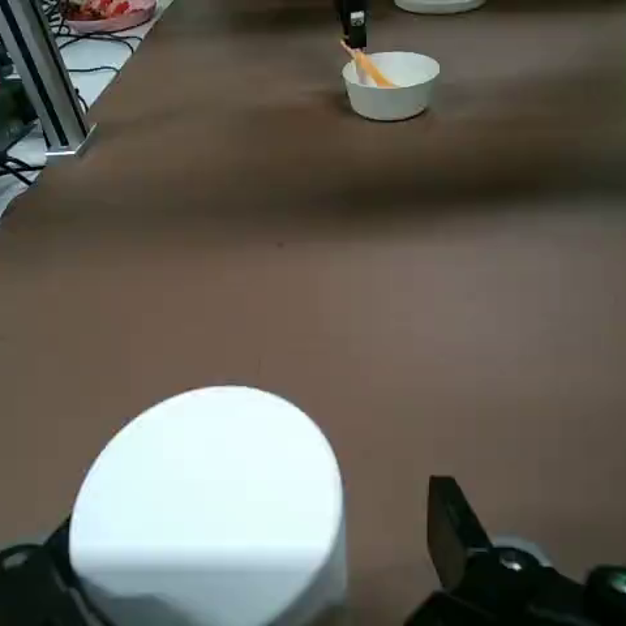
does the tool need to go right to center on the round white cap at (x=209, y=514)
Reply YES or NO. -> NO
